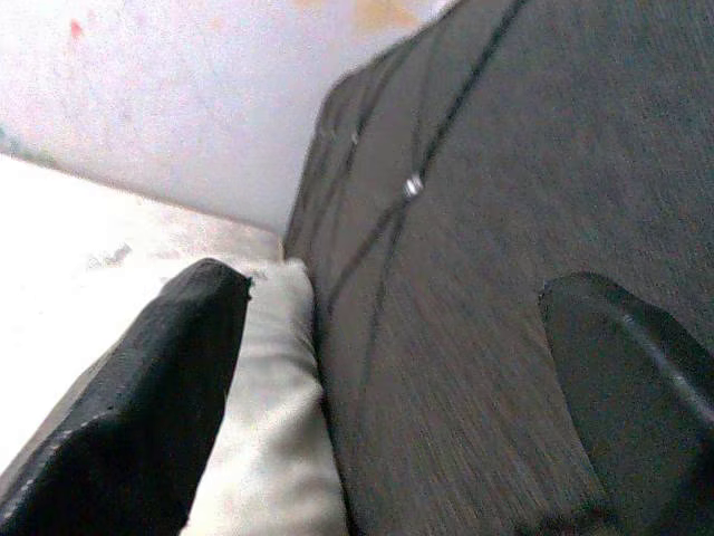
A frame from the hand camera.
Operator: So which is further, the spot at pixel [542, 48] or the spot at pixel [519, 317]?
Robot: the spot at pixel [542, 48]
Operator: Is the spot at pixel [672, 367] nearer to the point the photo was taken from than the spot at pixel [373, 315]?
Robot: yes
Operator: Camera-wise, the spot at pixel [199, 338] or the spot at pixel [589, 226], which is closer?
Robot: the spot at pixel [199, 338]
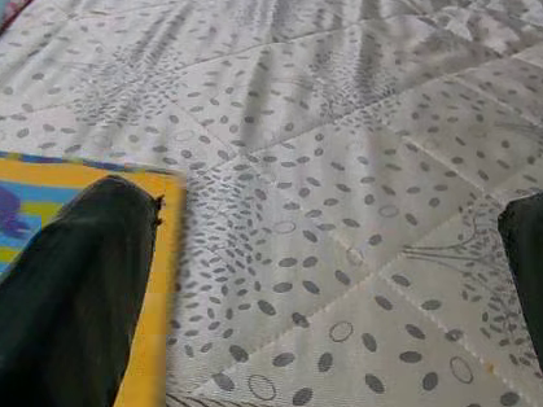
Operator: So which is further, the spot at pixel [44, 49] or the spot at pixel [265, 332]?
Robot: the spot at pixel [44, 49]
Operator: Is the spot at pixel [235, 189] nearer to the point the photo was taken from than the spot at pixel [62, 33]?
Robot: yes
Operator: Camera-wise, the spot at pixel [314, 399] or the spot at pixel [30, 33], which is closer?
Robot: the spot at pixel [314, 399]
